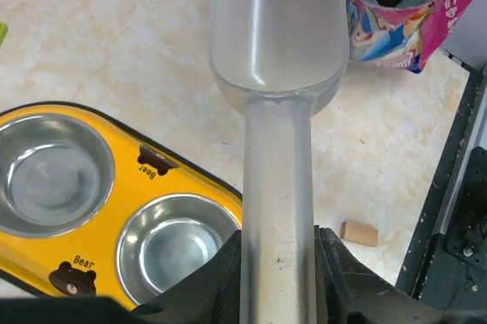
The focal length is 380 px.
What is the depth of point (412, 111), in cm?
62.7
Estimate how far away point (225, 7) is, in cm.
14.3
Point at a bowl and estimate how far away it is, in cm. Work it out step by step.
Pixel: (176, 231)
Edges: (118, 274), (217, 204)
Span in the image = √((217 − 118)² + (274 − 204)²) = 121 px
Real span ≈ 13.0 cm
Depth = focal length × real span ÷ span in the image = 380 × 13.0 ÷ 121 = 40.8 cm
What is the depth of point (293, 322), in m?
0.111
